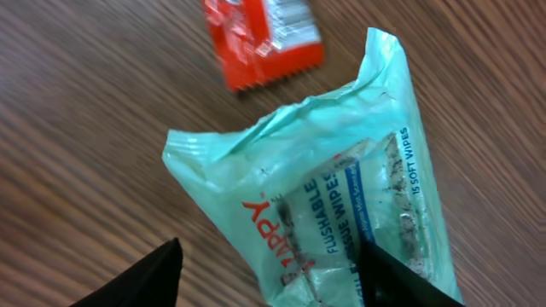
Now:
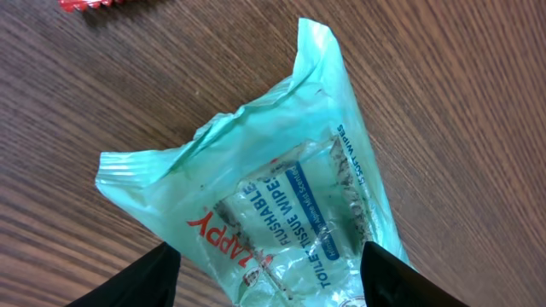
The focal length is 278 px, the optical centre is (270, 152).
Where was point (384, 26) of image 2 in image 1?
[492, 85]
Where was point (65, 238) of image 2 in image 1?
[195, 269]
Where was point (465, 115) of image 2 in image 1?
out of view
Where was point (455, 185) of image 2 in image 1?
out of view
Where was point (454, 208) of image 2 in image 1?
out of view
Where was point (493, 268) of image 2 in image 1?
out of view
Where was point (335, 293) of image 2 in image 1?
out of view
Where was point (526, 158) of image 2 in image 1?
out of view
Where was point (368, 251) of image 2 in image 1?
on the gripper
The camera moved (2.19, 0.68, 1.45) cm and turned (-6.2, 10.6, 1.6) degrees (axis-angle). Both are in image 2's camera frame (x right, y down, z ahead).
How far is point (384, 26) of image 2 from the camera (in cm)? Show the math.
Same point in image 1: (492, 85)
Lens distortion: small
Corrected for the turn = (492, 85) rotated by (6.2, -10.6, -1.6) degrees = (421, 57)
Disparity in x = 421 - 384 = 37 px
Pixels from centre = 421 - 270 = 151 px
Depth = (focal length · move right - pixels from centre · move ahead) / disparity = (278 · 2.19 - 151 · 1.45) / 37 = (608.82 - 218.95) / 37 = 389.87 / 37 = 10.5 cm
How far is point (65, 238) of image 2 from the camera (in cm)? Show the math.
Same point in image 1: (195, 269)
Lens distortion: small
Corrected for the turn = (195, 269) rotated by (6.2, -10.6, -1.6) degrees = (144, 244)
Disparity in x = 144 - 65 = 79 px
Pixels from centre = 144 - 270 = -126 px
Depth = (focal length · move right - pixels from centre · move ahead) / disparity = (278 · 2.19 - (-126) · 1.45) / 79 = (608.82 - (-182.7)) / 79 = 791.52 / 79 = 10.0 cm
